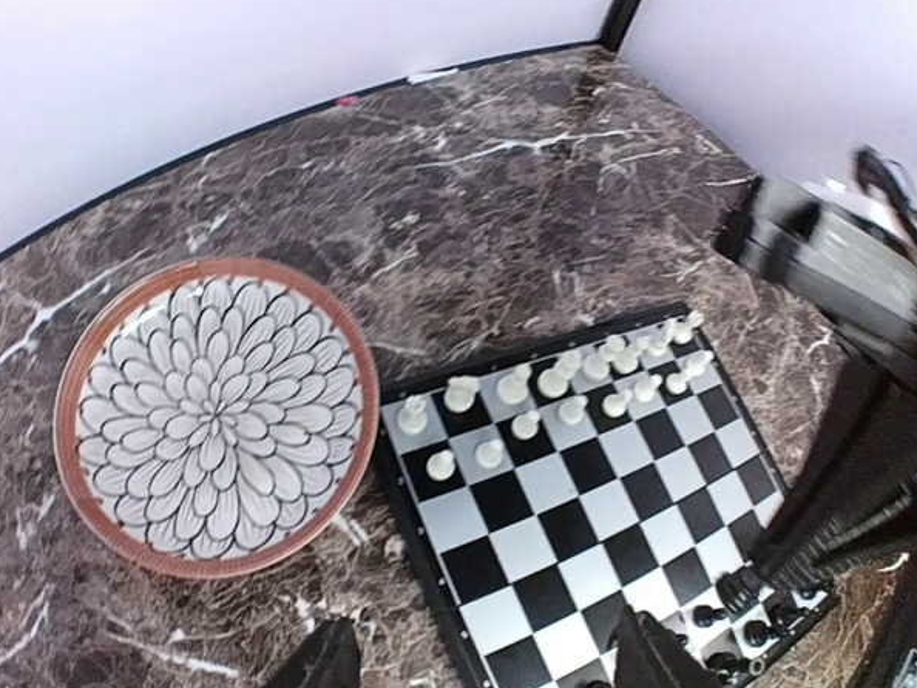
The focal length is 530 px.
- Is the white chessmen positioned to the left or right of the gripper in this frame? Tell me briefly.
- right
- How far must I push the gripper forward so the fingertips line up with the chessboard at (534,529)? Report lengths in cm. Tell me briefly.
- Around 17.5 centimetres forward.
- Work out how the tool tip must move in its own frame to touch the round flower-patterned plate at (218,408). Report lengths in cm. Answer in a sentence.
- It's 16.4 centimetres left, 6.3 centimetres down and 20.4 centimetres forward in the gripper's frame.
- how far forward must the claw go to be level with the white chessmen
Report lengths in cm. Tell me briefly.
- Estimated 25.0 centimetres.
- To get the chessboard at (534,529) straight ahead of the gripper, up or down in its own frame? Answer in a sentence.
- In the tool frame, the vertical direction toward the chessboard at (534,529) is down.
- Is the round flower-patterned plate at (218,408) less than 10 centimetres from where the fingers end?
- no
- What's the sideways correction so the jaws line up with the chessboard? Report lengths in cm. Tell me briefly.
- About 3.2 centimetres right.
